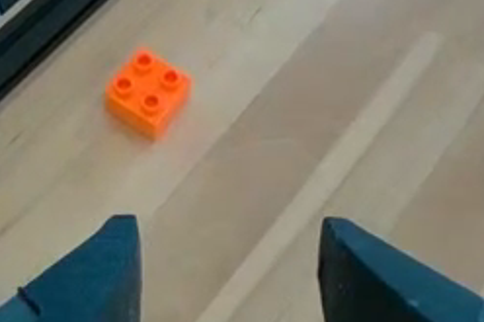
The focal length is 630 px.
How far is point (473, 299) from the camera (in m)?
0.076
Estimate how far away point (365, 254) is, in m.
0.090
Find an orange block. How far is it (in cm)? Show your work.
Pixel: (149, 90)
Edges: (126, 124), (166, 63)
Size in pixels = √((166 − 126)² + (124 − 63)²) = 73 px
True size ≈ 3.6 cm
Distance = focal length × true size ÷ size in pixels = 630 × 3.6 ÷ 73 = 31.1 cm
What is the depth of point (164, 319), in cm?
28.8
